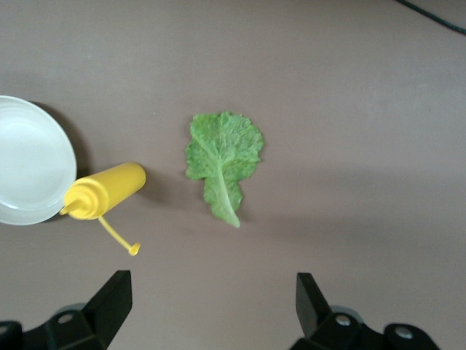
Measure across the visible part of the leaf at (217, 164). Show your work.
True span ≈ 13.9 cm
Opposite edges: (206, 201), (234, 114)
Span in pixels = √((234 - 206)² + (201 - 114)²) = 91 px
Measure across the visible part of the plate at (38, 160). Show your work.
True span ≈ 18.0 cm
Opposite edges: (38, 106), (38, 222)
Span in pixels = 222 - 106 = 116 px
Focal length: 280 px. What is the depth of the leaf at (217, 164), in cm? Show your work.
Depth = focal length · true span / span in pixels = 280 · 13.9 / 91 = 42.8 cm
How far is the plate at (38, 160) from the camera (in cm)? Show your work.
Depth = focal length · true span / span in pixels = 280 · 18.0 / 116 = 43.4 cm
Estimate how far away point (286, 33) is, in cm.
40.4
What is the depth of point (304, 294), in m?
0.127
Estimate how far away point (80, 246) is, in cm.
47.9
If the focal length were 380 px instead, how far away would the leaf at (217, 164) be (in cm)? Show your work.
Depth = focal length · true span / span in pixels = 380 · 13.9 / 91 = 58.0 cm
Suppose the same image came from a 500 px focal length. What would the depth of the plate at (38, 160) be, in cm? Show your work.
Depth = focal length · true span / span in pixels = 500 · 18.0 / 116 = 77.6 cm
